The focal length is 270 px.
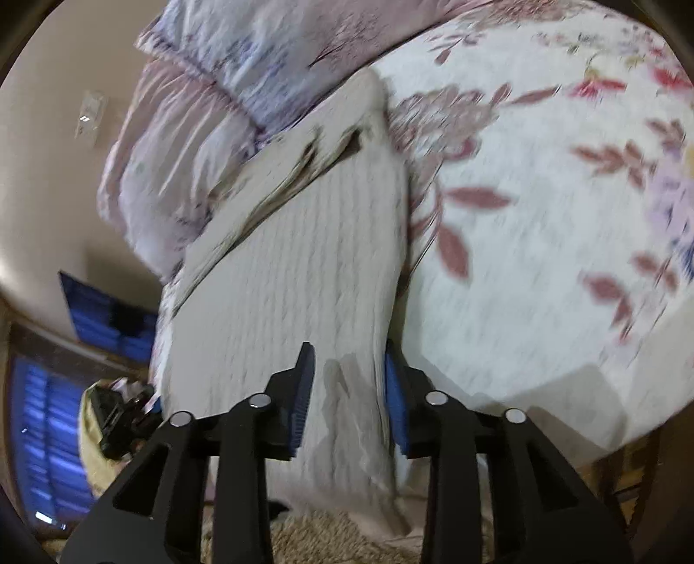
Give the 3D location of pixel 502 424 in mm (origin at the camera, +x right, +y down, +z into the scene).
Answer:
(47, 42, 61)

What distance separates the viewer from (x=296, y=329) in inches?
6.74

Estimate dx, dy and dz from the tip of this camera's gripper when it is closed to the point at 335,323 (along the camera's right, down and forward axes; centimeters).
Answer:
(-0.6, -1.3, 1.7)

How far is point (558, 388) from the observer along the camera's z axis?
0.218 feet

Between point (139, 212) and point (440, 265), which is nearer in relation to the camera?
point (440, 265)

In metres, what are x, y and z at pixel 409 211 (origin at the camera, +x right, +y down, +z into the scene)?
(0.037, -0.040, 0.146)

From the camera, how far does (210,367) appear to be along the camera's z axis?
25.1cm

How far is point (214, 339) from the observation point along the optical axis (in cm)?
26.6

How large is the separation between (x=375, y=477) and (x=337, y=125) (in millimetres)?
272

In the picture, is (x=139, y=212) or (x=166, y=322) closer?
(x=139, y=212)

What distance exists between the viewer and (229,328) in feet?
0.804

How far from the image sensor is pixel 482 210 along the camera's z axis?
0.114 m

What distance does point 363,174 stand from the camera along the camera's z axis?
0.184m

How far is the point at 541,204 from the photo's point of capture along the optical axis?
0.092 meters

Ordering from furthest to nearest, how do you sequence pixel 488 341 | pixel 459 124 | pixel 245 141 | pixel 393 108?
pixel 245 141
pixel 393 108
pixel 459 124
pixel 488 341

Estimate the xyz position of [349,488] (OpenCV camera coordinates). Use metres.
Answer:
(0.002, 0.099, 0.100)

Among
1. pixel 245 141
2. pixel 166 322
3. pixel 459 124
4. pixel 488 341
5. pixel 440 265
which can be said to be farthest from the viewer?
pixel 166 322

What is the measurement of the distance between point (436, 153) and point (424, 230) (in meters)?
0.057

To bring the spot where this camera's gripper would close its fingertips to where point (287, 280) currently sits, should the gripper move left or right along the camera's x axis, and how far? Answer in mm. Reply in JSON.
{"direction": "left", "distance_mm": 45}

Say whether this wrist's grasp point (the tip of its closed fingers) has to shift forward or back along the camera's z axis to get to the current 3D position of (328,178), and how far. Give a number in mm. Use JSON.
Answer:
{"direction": "forward", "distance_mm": 89}

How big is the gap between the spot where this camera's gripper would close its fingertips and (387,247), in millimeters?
59

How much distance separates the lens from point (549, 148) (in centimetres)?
9.3

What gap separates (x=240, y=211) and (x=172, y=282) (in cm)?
51.3

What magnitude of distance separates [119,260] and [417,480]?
1.190m

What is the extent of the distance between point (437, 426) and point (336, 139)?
22.3 cm

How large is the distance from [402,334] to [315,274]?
0.258ft

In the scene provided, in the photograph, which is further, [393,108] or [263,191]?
[263,191]
